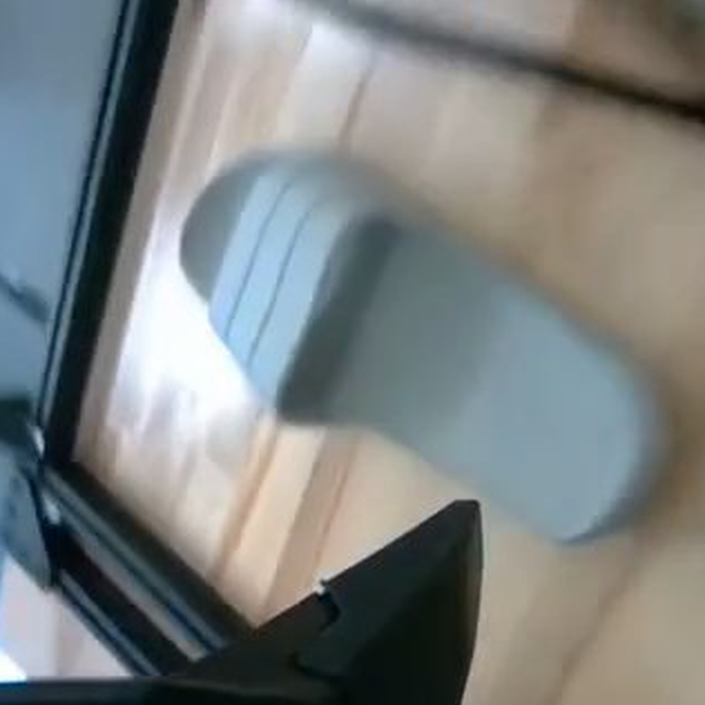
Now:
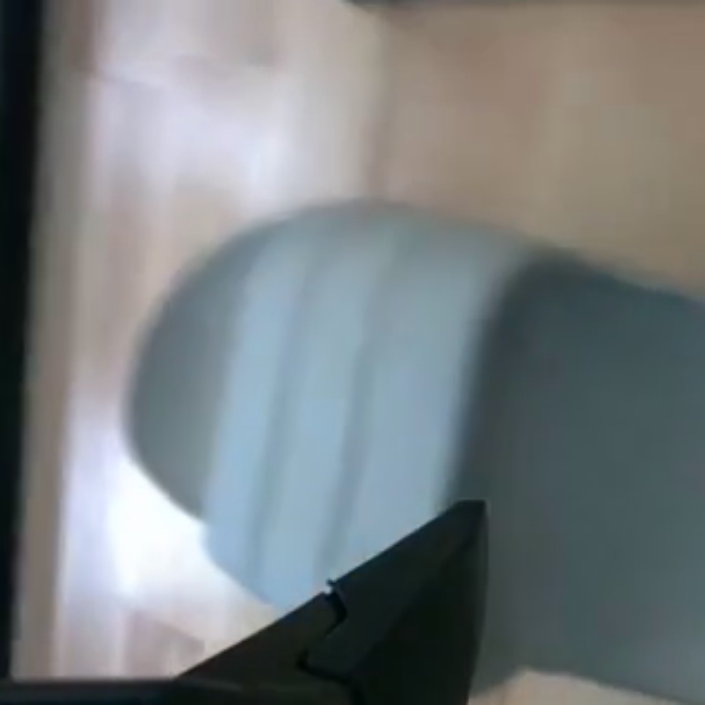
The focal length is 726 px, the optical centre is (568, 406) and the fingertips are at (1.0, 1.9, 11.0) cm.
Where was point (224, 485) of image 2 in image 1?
[219, 292]
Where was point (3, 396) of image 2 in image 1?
[116, 202]
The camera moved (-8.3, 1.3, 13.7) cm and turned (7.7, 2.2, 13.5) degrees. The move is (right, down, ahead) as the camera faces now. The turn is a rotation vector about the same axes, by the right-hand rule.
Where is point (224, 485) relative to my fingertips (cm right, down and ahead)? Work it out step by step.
Same point in image 1: (219, 292)
Lens distortion: too large to triangulate
Depth ≈ 16.3 cm
Right of the camera = (x − centre x) × depth / focal length = (224 − 568) × 16.3 / 726 = -7.7 cm
Down from the camera = (y − centre y) × depth / focal length = (485 − 406) × 16.3 / 726 = 1.8 cm
From the fingertips = (right, down, depth) − fingertips = (-7.7, 1.8, 16.3) − (1.0, 1.9, 11.0) = (-8.7, -0.1, 5.3) cm
Between the fingers? no
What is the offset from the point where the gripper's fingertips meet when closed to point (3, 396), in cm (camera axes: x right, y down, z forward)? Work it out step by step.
Same point in image 1: (116, 202)
Lens distortion: too large to triangulate
Depth ≈ 25.7 cm
Right of the camera ≈ -20.3 cm
Down from the camera ≈ -0.4 cm
From the fingertips = (right, down, depth) − fingertips = (-20.3, -0.4, 25.7) − (1.0, 1.9, 11.0) = (-21.3, -2.3, 14.7) cm
Between the fingers? no
